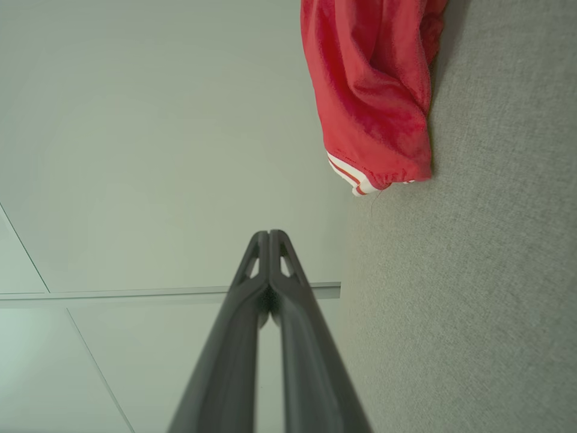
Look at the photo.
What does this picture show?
It shows a closed gripper near a rumpled red cloth item with a striped edge, resting on a grey surface beside a pale wall.
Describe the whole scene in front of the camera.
A dark gripper with its jaws together points into the scene from the bottom of the photo. A crumpled piece of red fabric with a white and red striped edge lies on a grey textured surface. A plain pale wall or panel fills the left side.
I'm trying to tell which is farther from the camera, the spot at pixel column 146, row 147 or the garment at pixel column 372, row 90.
The spot at pixel column 146, row 147
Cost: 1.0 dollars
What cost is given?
1.0 dollars
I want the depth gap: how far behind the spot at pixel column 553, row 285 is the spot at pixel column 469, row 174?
46 millimeters
